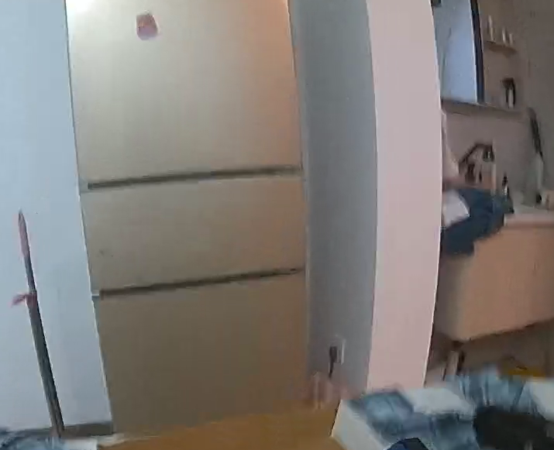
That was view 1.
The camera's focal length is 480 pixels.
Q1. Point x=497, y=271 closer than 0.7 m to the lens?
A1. no

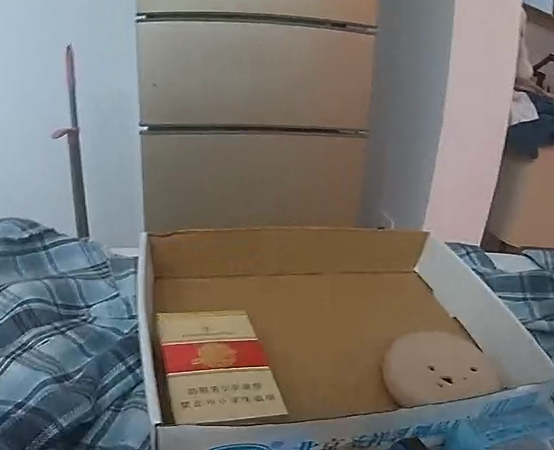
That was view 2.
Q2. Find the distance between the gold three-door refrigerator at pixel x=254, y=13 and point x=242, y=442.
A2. 0.92 m

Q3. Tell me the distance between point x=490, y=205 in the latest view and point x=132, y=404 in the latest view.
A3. 1.35 m

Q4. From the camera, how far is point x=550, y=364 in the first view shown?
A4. 1.96 m

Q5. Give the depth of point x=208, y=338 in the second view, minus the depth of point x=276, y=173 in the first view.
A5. -0.86 m

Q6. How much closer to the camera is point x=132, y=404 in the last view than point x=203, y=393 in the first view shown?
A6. 0.90 m

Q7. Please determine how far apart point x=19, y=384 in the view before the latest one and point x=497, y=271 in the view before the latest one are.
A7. 1.70 m

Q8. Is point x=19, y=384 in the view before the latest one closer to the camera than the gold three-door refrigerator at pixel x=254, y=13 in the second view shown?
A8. no

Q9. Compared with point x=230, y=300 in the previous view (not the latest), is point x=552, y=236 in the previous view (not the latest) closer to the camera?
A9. no

